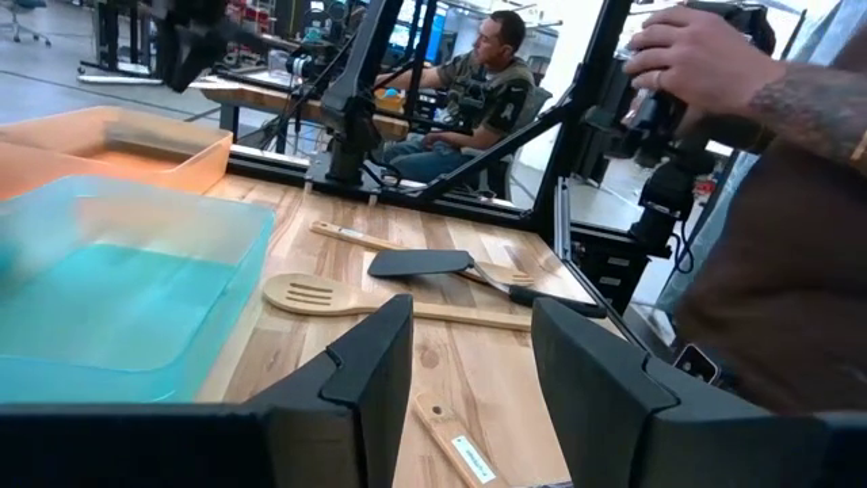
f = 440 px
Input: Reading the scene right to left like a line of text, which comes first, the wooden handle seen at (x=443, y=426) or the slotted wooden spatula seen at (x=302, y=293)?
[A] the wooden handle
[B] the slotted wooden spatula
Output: A
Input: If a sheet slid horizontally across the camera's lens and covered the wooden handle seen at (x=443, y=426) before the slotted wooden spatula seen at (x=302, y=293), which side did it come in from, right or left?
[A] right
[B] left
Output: A
